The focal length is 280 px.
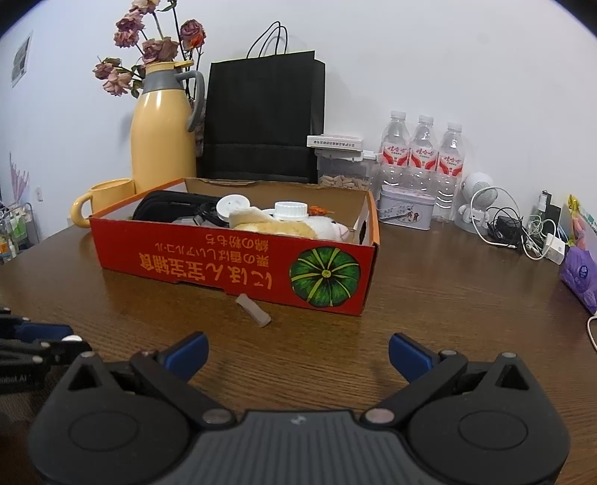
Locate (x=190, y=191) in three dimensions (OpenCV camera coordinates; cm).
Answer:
(-20.1, -14.3, 46.8)

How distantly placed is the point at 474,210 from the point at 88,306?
0.688 metres

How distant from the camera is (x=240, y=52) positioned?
53.2 cm

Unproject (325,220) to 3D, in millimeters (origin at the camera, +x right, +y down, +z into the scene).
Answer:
(29, -56, 312)

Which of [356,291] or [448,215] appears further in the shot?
[448,215]

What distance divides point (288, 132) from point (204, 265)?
0.372 meters

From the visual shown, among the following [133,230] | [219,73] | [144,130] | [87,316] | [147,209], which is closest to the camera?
[87,316]

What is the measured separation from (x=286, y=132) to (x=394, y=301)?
1.321 feet

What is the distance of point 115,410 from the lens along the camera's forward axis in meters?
0.049

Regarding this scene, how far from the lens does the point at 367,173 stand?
49.1cm

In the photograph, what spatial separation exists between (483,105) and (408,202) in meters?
0.331

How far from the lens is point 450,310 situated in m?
0.263

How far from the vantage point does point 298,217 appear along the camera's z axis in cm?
30.4

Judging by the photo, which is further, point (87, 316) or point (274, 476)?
point (87, 316)

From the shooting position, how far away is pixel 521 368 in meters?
0.066

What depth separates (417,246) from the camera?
416 mm

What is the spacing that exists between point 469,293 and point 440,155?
0.353 metres

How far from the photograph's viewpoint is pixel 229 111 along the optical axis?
52.1 cm

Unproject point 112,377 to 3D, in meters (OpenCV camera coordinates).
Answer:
(-0.055, 0.032, 0.063)

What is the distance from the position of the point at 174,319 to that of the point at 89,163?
1.049 meters

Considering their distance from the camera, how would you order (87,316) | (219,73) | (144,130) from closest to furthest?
1. (87,316)
2. (144,130)
3. (219,73)

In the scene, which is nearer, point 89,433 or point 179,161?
point 89,433

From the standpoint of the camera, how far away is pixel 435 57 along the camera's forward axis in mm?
431
